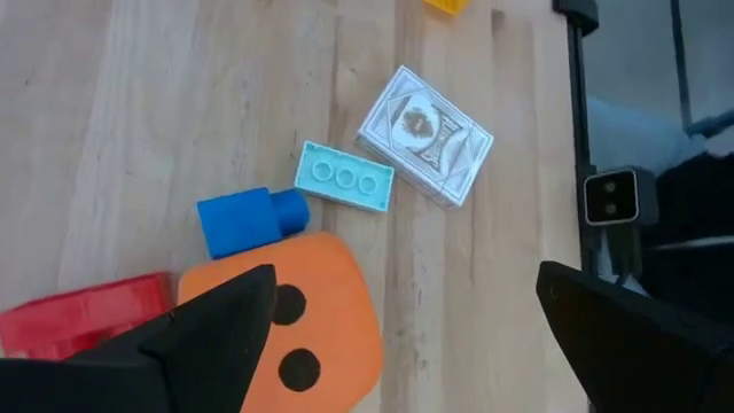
Query: Name the object, the orange dotted die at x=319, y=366 or the light blue block at x=340, y=177, that is closer to the gripper's fingertips.
A) the light blue block
B) the orange dotted die
Result: B
Query: Approaching the red block at x=57, y=326: gripper up or down in frame?
A) up
B) down
Result: B
Query: Which side is the red block at x=57, y=326 on compared to the light blue block at x=340, y=177 in the image, right or left?
A) right
B) left
Result: B
Query: The red block at x=57, y=326 is fixed. To meet it, should the light blue block at x=340, y=177 go farther from the camera or closer to the camera? Pick one of those two.
A) closer
B) farther
Result: A
